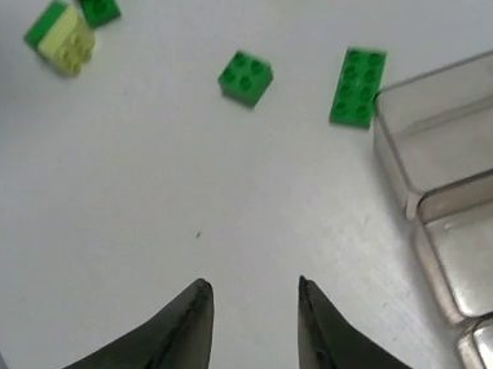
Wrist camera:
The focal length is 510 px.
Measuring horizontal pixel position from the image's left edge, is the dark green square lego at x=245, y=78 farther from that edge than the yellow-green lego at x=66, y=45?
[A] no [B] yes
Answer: B
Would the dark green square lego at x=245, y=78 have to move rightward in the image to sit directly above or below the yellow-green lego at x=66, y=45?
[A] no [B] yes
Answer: A
